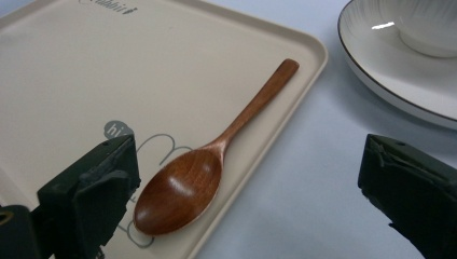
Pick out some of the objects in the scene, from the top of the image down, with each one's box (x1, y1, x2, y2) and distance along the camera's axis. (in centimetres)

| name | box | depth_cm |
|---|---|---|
| beige tray | [0, 0, 328, 259] | 24.4 |
| white plate | [338, 0, 457, 130] | 19.3 |
| white bowl | [386, 0, 457, 57] | 17.6 |
| brown wooden spoon | [134, 59, 299, 236] | 15.0 |

